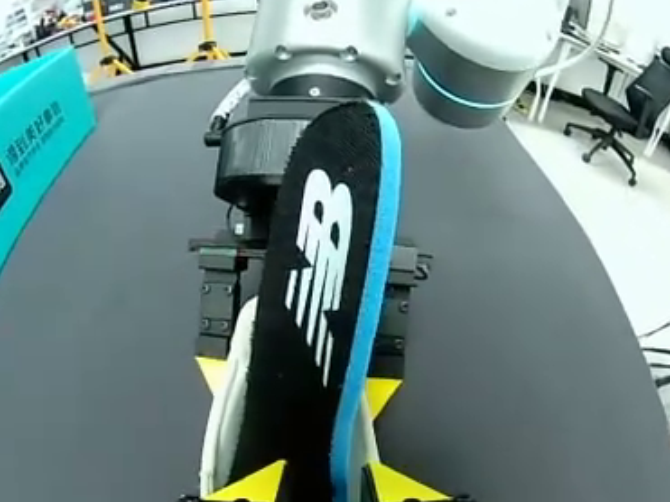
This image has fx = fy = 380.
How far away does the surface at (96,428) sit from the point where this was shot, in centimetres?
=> 21.5 centimetres.
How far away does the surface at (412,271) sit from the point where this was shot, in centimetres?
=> 19.4 centimetres.
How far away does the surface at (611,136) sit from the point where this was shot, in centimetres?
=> 213.7 centimetres.
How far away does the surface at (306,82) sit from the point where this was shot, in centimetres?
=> 18.9 centimetres.
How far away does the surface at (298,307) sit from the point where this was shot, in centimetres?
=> 11.2 centimetres.
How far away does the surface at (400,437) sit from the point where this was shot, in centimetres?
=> 23.0 centimetres.
